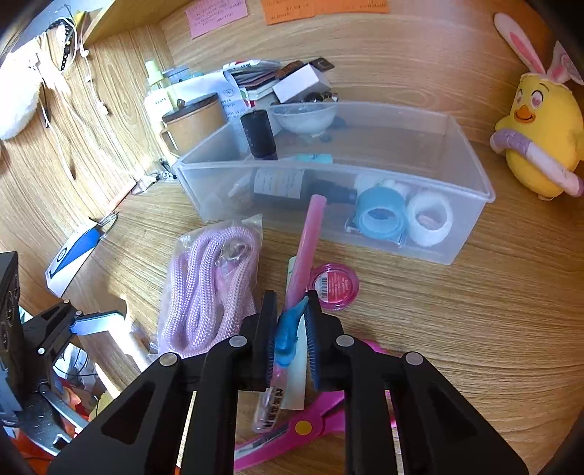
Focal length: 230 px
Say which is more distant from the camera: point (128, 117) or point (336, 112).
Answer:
point (128, 117)
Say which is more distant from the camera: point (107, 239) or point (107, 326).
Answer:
point (107, 239)
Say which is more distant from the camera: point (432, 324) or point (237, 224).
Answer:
point (237, 224)
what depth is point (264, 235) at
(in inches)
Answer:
8.2 inches
